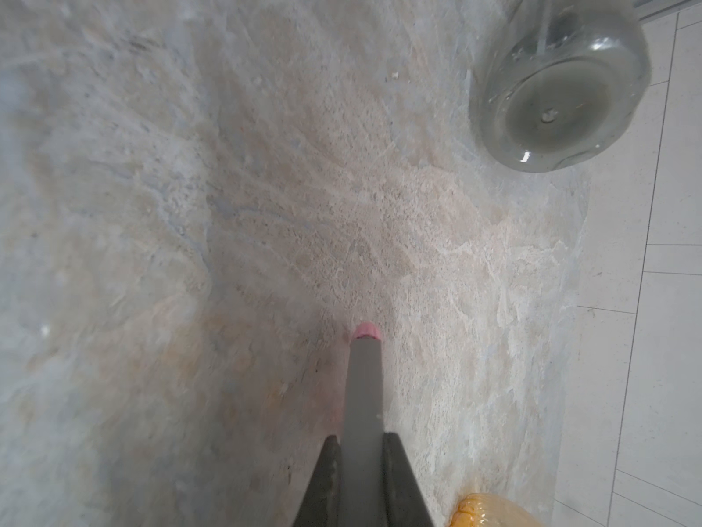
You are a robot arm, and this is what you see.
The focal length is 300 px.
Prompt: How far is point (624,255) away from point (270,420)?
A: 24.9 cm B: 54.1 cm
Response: B

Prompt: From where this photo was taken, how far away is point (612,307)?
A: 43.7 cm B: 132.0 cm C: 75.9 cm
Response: A

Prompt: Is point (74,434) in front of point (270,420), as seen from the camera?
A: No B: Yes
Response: B

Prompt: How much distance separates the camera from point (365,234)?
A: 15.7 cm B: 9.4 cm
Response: A

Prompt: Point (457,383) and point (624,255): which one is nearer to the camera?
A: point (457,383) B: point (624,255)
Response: A

